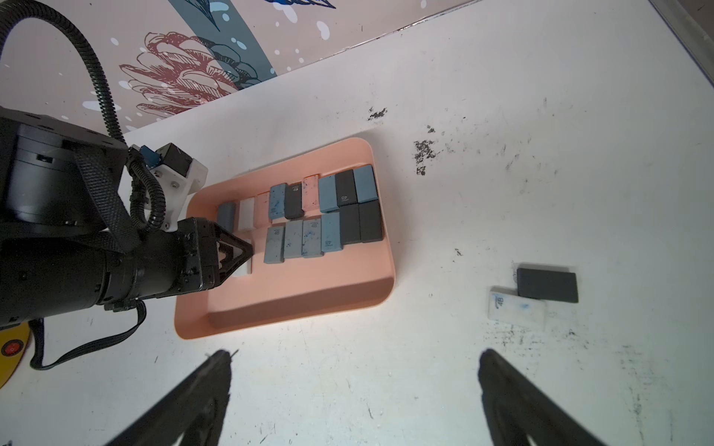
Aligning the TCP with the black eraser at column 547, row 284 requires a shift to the right.
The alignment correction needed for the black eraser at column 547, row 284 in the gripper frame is 176 mm to the right and 64 mm down.
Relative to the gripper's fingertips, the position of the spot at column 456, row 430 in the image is lower.
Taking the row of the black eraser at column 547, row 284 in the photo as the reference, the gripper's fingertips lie below it.
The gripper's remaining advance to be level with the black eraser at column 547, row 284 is 120 mm.
